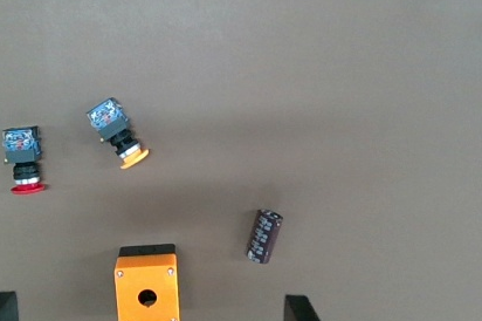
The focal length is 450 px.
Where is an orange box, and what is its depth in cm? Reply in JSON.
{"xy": [147, 296], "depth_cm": 55.7}
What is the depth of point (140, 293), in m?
0.536
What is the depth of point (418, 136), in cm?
56.2
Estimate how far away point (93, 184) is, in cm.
55.9
